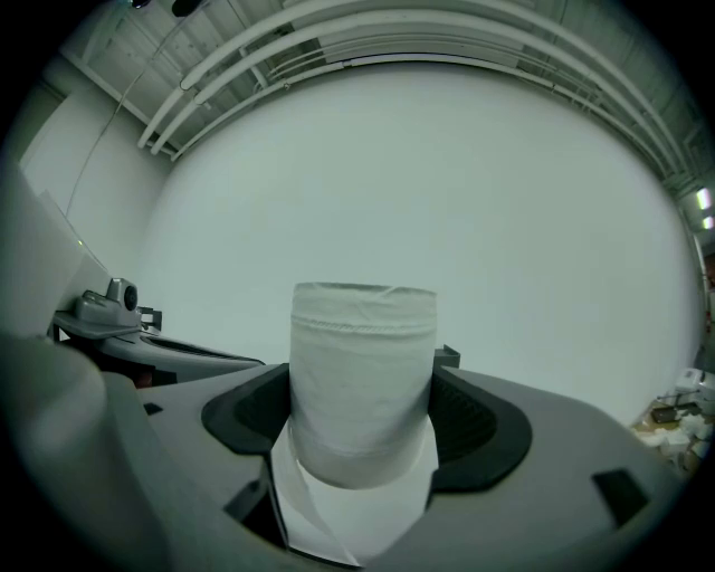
Say which is nearer to the lens: the roll near <362, 381> or pixel <400, 227>. Answer: the roll near <362, 381>
Find the distance between pixel <453, 314> and the camera. Answer in inches. Answer: 12.1 inches
How far does pixel <208, 258> lie from the point of view of this shot? Answer in inches. Answer: 19.4 inches
Quick one: depth of pixel <488, 242>? Answer in inches. Answer: 12.4 inches
How far is pixel <370, 437> from where the picture was taken? Answer in inches. Answer: 2.3 inches
Is pixel <460, 317> less than 20 inches out from the lens? Reply YES or NO. Answer: YES
I want to know how far pixel <269, 167> is from the camera. Answer in inches. Answer: 20.3 inches
How distant is the roll near <362, 381> from pixel <453, 314>? Answer in inches. Answer: 12.3 inches
